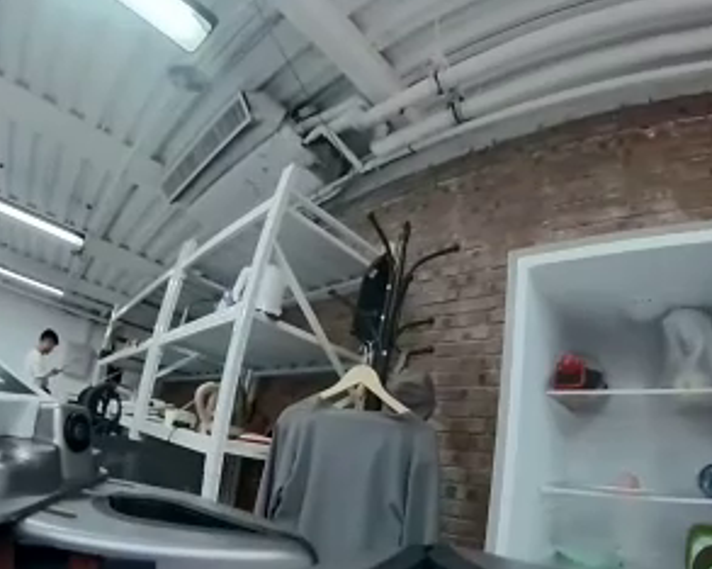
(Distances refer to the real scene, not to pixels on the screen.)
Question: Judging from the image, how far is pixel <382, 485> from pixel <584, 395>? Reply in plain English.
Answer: ~0.498 metres

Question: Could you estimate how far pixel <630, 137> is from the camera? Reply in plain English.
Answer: It's roughly 1.213 metres from the lens.

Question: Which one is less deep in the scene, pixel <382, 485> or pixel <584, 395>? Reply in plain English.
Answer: Closer: pixel <584, 395>

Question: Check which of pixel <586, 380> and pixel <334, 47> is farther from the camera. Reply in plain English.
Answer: pixel <334, 47>

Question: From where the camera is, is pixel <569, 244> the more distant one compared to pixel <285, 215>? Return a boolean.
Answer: False

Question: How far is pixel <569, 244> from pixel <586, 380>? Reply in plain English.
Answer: It comes to 0.278 metres.

